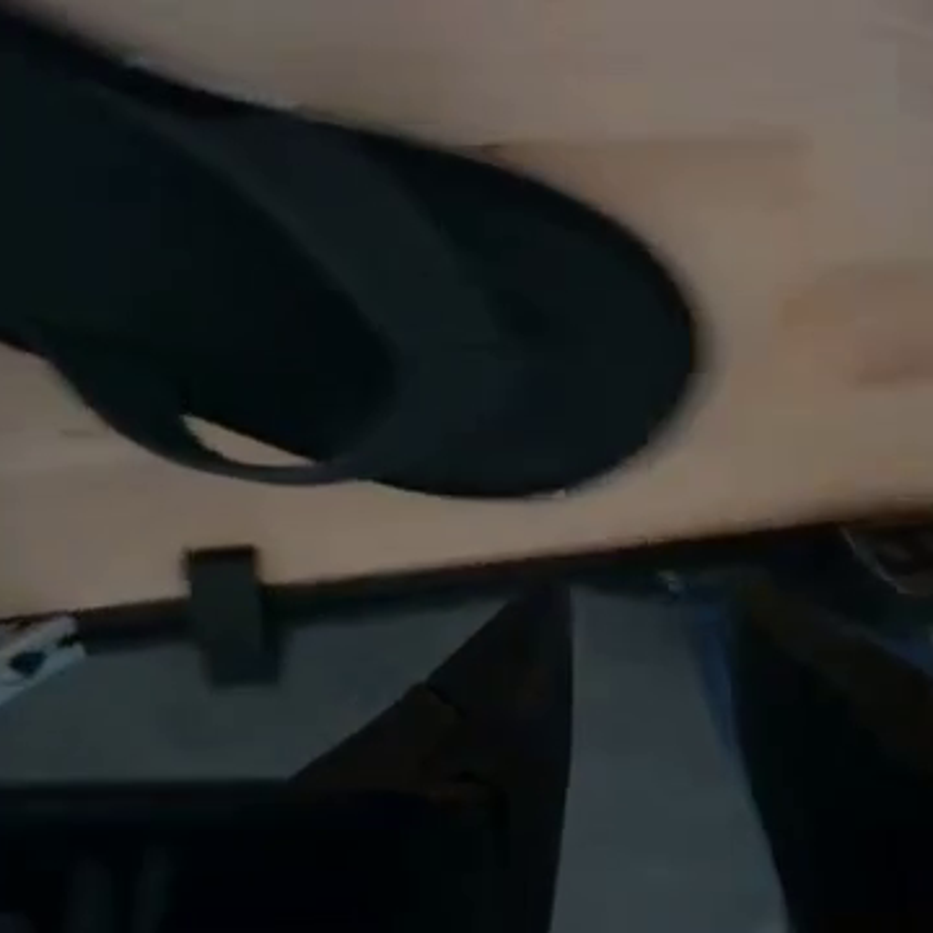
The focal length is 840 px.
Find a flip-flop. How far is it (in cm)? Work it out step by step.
Location: (333, 309)
Edges: (134, 440), (242, 101)
Size in pixels = √((242 - 134)² + (440 - 101)²) = 356 px
Physical size ≈ 10.3 cm
Distance from the camera = focal length × physical size / size in pixels = 840 × 10.3 / 356 = 24.3 cm
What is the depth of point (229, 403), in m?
0.257
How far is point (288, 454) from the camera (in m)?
0.271
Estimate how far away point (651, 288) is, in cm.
27.5
